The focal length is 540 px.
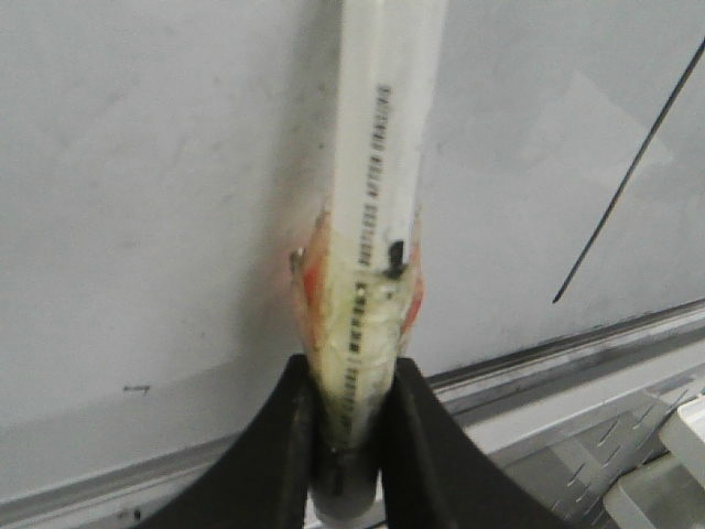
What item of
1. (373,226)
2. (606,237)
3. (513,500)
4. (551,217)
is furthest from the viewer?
(606,237)

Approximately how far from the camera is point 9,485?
0.372 ft

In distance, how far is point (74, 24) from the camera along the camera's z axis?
0.236 feet

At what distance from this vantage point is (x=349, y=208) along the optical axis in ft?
0.286

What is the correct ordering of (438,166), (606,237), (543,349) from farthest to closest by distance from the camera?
(543,349) > (606,237) > (438,166)

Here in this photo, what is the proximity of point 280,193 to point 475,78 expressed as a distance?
46 mm

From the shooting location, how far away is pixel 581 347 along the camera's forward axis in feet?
0.712

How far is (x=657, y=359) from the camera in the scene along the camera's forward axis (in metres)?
0.305

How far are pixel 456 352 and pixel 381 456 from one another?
0.075 meters

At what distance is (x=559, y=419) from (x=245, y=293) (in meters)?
0.193

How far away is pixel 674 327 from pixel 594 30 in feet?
0.607

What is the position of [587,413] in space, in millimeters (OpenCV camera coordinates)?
(113, 82, 263)

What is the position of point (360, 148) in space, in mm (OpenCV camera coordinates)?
(1, -14, 83)

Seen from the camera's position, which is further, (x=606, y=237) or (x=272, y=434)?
(x=606, y=237)

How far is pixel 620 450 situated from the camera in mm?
394

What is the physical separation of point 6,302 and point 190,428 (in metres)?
0.056

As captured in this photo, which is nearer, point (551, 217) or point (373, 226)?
point (373, 226)

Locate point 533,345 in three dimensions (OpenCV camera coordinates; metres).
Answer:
(0.066, 0.038, 0.199)

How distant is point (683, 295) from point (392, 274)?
21.0 cm

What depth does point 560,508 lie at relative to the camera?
409 millimetres

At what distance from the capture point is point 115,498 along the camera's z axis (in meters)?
0.128

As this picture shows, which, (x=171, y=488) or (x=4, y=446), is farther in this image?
(x=171, y=488)

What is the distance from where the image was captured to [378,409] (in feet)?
0.337
